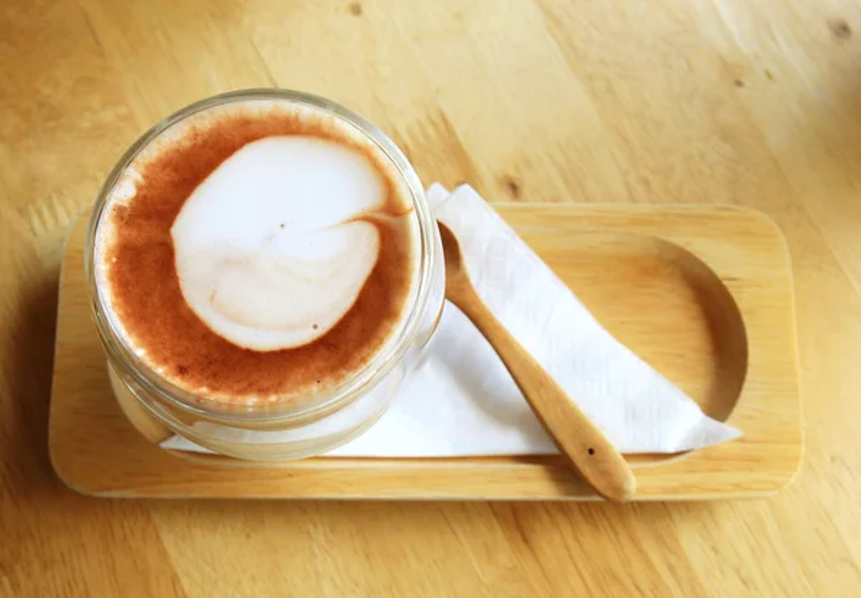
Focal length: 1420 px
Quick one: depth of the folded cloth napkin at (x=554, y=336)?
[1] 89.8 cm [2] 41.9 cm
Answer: 2
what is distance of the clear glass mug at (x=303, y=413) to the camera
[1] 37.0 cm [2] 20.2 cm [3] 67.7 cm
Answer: 1
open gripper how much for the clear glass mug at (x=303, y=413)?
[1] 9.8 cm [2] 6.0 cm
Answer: 1
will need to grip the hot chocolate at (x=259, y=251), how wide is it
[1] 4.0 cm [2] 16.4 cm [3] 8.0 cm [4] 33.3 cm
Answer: 3
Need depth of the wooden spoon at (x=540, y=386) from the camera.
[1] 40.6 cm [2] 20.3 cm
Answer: 1
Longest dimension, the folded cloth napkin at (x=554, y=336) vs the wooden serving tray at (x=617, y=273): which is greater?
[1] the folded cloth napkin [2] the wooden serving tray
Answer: 2
